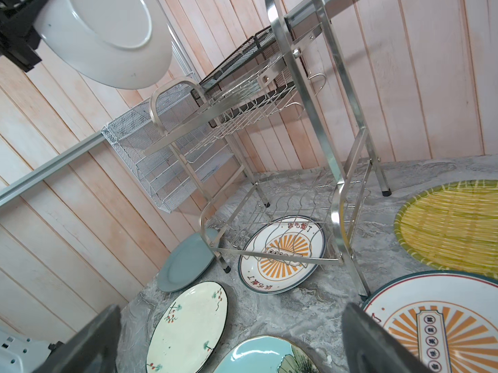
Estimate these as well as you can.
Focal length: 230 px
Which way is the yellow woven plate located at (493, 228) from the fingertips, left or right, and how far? right by 35.9 centimetres
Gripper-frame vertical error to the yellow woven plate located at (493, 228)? down by 9.9 centimetres
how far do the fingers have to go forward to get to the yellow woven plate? 19.9 centimetres
